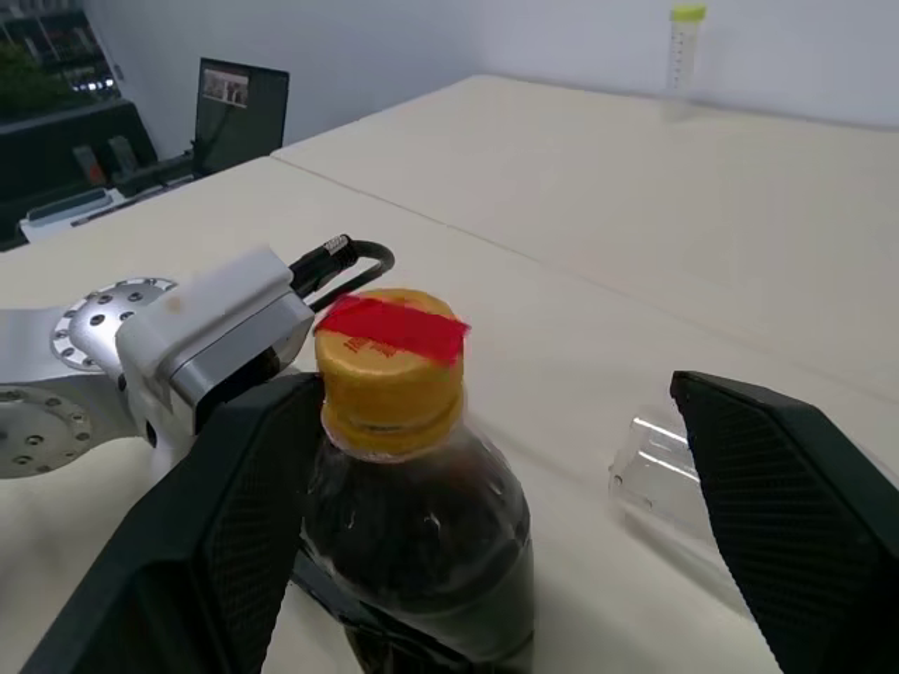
Prompt: If this photo were turned upside down, which would then appear higher in it: the bottle at pixel column 415, row 527 or the yellow cap at pixel column 389, row 368?
Response: the bottle

Prompt: If the photo is revealed on screen with a downward wipe, which of the yellow cap at pixel column 389, row 368 or the bottle at pixel column 415, row 527 shows up first?
Response: the yellow cap

